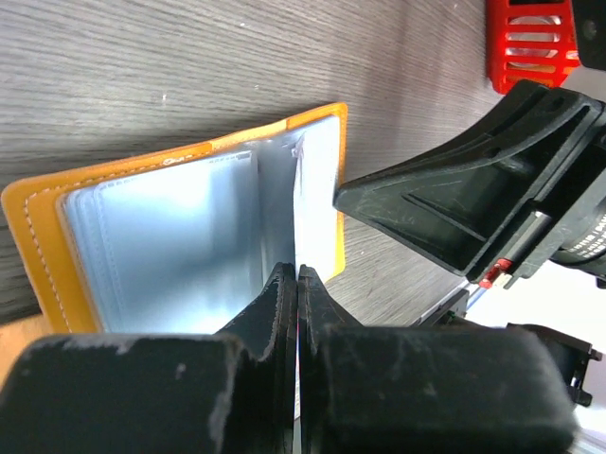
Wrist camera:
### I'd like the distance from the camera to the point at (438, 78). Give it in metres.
0.291 metres

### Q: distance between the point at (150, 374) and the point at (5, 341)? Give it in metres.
0.103 metres

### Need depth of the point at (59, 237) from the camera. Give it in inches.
4.1 inches

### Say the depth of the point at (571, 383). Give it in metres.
0.346 metres

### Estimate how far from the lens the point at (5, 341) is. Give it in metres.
0.104 metres

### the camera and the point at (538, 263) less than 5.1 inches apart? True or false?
False

